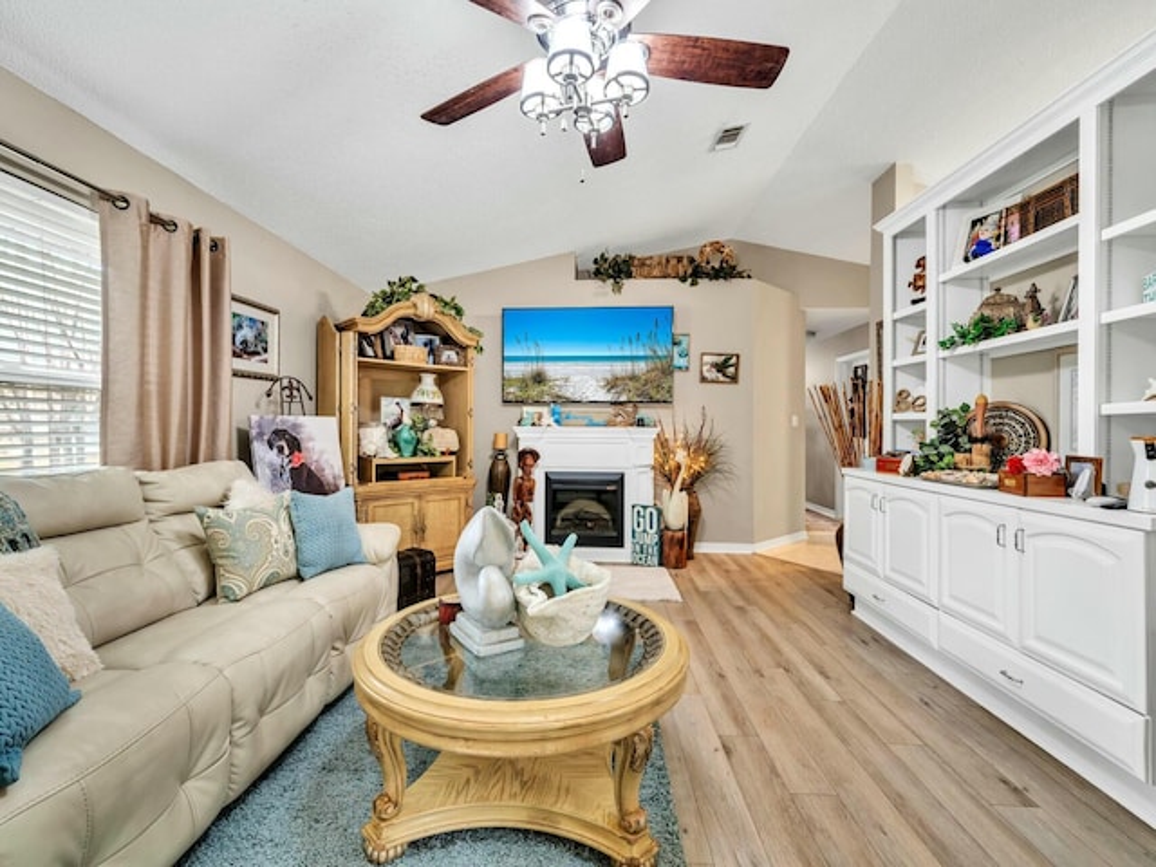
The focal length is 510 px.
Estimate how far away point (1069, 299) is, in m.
2.11
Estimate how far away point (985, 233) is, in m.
2.53
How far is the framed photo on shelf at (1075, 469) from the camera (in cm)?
178.7
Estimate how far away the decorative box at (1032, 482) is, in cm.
187.4
